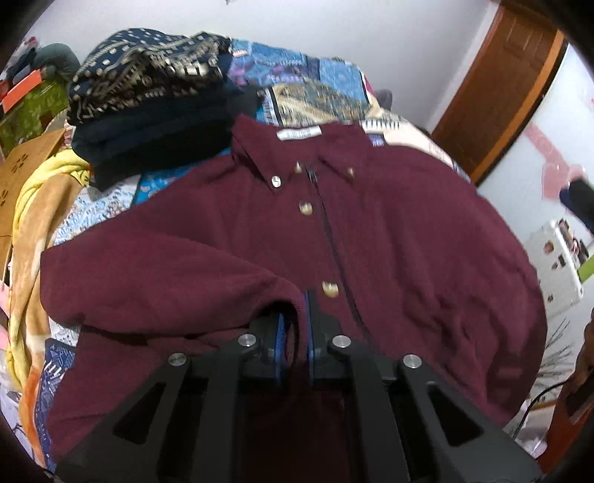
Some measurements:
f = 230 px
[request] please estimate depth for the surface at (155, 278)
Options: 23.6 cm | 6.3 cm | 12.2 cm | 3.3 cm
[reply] 12.2 cm
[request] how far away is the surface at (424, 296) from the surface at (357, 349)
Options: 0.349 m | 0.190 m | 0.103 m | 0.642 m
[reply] 0.103 m
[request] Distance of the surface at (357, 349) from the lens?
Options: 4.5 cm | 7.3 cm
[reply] 7.3 cm
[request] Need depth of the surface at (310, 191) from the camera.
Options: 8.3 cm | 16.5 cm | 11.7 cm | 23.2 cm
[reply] 23.2 cm
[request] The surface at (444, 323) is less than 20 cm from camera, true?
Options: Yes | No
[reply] Yes
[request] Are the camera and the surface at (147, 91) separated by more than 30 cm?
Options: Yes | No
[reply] No
